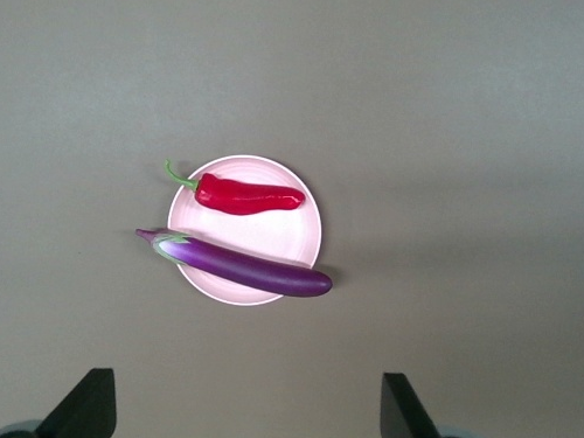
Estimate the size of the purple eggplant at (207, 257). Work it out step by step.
Actual size ≈ 23.6 cm
Edges: (143, 239), (327, 291)
Size in pixels = √((327 − 143)² + (291 − 239)²) = 191 px
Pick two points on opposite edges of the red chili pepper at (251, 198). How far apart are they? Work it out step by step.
Actual size ≈ 15.2 cm
Edges: (175, 182), (294, 208)
Size in pixels = √((294 − 175)² + (208 − 182)²) = 122 px
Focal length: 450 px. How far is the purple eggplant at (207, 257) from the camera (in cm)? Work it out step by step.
Distance from the camera = focal length × actual size ÷ size in pixels = 450 × 23.6 ÷ 191 = 55.6 cm
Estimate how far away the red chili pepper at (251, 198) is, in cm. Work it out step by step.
Distance from the camera = focal length × actual size ÷ size in pixels = 450 × 15.2 ÷ 122 = 56.1 cm
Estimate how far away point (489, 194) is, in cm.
58.8
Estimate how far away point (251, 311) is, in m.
0.63
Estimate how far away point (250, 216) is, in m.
0.60
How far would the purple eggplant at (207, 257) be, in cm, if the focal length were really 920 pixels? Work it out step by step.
Distance from the camera = focal length × actual size ÷ size in pixels = 920 × 23.6 ÷ 191 = 113.7 cm
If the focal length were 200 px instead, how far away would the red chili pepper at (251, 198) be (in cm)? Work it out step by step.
Distance from the camera = focal length × actual size ÷ size in pixels = 200 × 15.2 ÷ 122 = 24.9 cm
